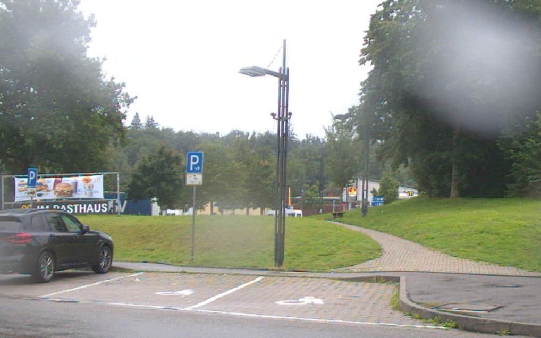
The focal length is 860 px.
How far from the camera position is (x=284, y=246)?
1034 inches

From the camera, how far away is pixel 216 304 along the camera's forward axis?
51.3 feet

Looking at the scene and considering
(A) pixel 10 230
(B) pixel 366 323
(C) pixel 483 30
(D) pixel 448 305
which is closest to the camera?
(B) pixel 366 323

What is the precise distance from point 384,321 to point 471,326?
1494 millimetres

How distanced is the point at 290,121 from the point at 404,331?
497 inches

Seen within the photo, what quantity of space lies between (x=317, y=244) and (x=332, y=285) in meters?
7.45

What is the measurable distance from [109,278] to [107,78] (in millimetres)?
37357

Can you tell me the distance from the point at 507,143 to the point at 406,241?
14275 millimetres

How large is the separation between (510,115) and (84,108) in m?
27.1

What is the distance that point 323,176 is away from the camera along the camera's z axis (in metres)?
75.4

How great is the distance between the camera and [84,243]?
2229 cm

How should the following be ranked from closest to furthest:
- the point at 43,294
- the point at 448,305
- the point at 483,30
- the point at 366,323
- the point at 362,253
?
the point at 366,323, the point at 448,305, the point at 43,294, the point at 362,253, the point at 483,30

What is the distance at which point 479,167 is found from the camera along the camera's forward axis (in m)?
49.8

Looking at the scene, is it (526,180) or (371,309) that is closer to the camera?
(371,309)

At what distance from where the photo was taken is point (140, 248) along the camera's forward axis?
29618mm

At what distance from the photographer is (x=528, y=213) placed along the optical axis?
3266 cm

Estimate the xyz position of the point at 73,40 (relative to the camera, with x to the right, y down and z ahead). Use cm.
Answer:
(-1174, -730, 5325)

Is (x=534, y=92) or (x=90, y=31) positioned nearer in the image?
(x=534, y=92)

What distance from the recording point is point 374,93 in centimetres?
4400

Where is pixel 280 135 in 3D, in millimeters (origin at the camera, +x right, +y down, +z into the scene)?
(272, -858, 23345)

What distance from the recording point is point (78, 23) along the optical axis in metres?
52.8

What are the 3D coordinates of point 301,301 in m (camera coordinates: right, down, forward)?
(0.56, 2.29, 15.57)
